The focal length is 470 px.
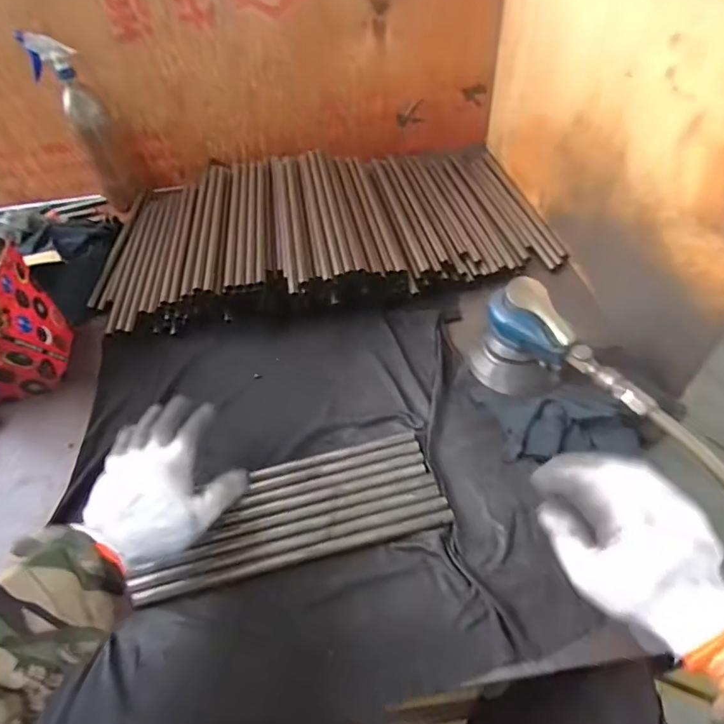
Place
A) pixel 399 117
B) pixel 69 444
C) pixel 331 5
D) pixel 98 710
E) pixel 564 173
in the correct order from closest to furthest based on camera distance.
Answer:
1. pixel 98 710
2. pixel 69 444
3. pixel 564 173
4. pixel 331 5
5. pixel 399 117

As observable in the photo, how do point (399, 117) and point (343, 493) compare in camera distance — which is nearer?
point (343, 493)

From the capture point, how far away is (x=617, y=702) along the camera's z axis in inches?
16.98

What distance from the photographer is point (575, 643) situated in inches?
15.42

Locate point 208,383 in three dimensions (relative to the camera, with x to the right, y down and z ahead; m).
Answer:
(-0.199, 0.028, 0.602)

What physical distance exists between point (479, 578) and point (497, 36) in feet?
2.96

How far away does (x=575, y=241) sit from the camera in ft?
2.29

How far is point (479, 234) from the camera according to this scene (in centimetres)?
75.2

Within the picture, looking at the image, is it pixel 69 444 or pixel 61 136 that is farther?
pixel 61 136

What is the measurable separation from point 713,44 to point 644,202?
0.16 metres

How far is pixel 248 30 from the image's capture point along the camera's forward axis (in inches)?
31.28

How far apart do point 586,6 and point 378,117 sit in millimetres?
425

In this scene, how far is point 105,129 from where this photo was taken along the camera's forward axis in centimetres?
86.9

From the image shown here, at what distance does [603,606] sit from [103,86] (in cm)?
105.8

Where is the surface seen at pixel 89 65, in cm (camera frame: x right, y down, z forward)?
(-47.8, -52.1, 81.4)

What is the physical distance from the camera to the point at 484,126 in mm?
947

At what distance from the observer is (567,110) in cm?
67.1

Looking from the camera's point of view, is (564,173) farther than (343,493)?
Yes

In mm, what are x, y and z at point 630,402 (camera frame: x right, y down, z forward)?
(248, 37, 433)

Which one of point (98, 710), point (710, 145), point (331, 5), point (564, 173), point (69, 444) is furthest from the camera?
point (331, 5)

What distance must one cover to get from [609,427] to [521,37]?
2.174 feet

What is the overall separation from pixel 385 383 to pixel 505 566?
0.25 m

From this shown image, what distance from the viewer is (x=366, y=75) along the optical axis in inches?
34.73
